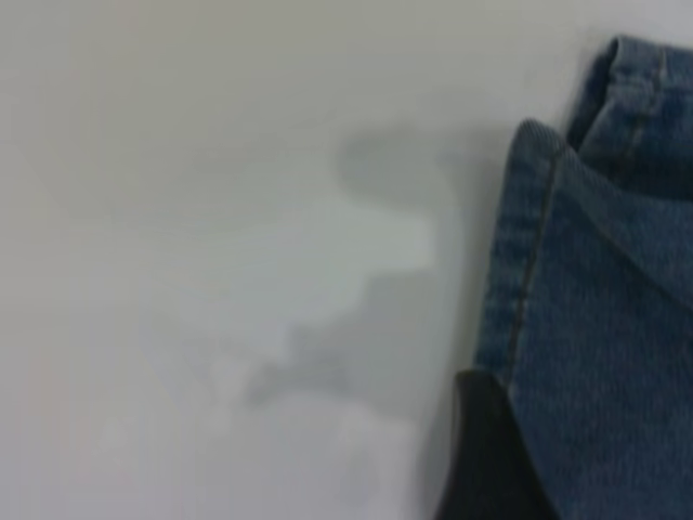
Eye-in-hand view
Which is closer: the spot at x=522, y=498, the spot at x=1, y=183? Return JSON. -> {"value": "spot at x=522, y=498"}
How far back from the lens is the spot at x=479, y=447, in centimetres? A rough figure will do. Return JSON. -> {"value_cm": 10}
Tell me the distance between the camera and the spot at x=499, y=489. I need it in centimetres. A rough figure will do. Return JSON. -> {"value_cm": 9}
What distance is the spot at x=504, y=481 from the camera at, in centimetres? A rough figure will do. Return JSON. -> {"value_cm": 9}
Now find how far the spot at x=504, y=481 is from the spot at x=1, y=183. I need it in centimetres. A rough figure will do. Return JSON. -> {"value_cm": 27}
